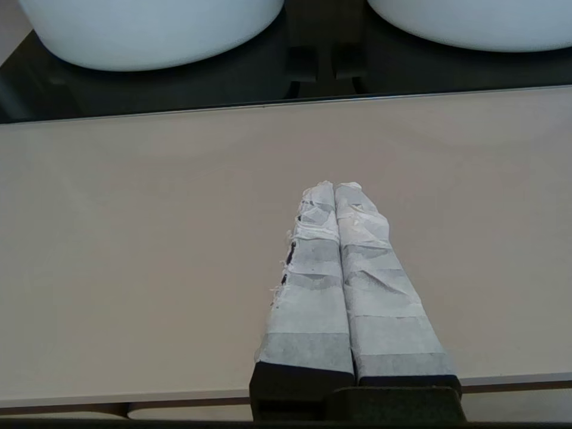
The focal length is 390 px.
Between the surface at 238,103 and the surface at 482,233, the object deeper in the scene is the surface at 238,103.
